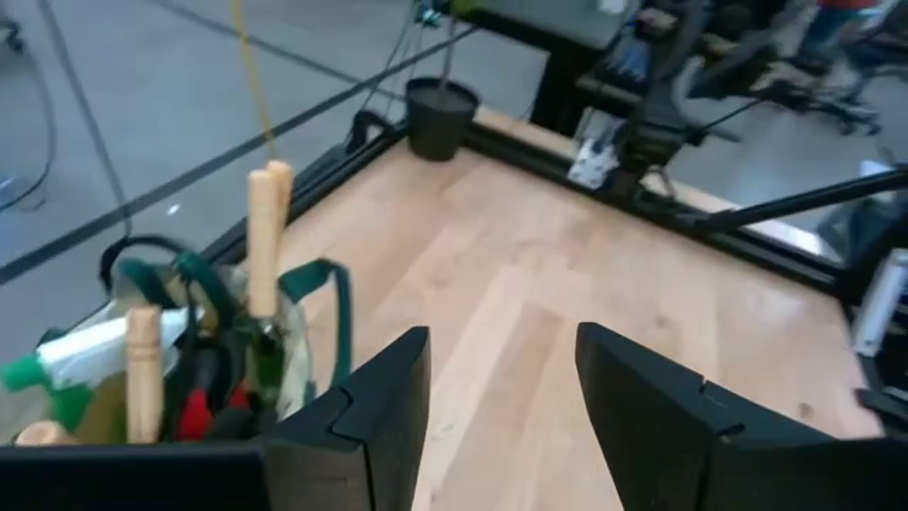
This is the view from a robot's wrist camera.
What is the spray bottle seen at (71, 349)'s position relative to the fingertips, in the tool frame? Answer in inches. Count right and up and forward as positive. [-8.2, -2.6, 4.1]
